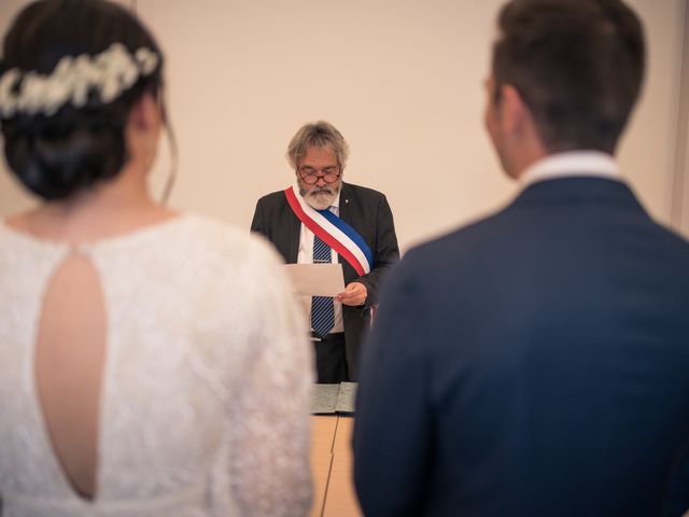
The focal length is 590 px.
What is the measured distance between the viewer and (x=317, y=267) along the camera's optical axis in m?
2.19

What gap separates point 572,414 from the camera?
0.72 metres

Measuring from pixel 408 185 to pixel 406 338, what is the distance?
285cm

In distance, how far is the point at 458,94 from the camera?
3.45 meters

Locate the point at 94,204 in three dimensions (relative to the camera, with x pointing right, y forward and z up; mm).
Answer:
(-307, 723, 67)

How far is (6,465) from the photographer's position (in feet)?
2.44

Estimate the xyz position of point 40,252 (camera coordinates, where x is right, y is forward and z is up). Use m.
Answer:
(-0.37, 0.71, 0.01)

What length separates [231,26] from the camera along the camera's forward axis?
3.43 meters

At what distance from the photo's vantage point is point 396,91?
135 inches

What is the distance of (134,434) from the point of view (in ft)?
2.31

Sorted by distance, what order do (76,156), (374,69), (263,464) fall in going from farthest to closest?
(374,69) > (263,464) > (76,156)

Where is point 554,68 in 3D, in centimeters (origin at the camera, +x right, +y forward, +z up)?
(25, 71, 23)

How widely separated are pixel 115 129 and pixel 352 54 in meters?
2.94

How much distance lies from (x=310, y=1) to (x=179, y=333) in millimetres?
3133

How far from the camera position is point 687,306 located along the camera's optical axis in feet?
2.37

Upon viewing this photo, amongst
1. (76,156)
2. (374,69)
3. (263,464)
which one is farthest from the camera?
(374,69)

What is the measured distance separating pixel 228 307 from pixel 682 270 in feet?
1.84

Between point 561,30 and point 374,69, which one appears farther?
point 374,69

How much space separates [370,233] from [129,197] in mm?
1966

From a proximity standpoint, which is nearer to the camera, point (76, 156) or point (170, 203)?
point (76, 156)

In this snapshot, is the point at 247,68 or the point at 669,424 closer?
the point at 669,424

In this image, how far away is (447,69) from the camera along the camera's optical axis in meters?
3.44

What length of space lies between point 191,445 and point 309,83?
9.85 feet
